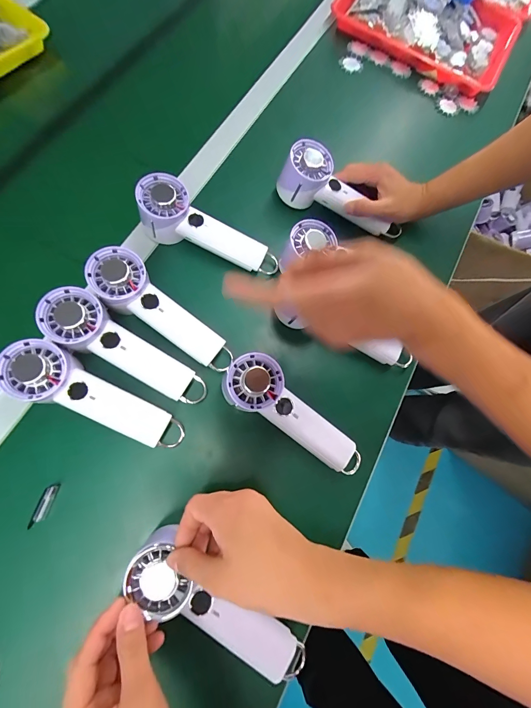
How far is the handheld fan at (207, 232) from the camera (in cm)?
43.1
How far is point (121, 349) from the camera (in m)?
0.339
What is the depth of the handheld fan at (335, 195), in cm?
46.5
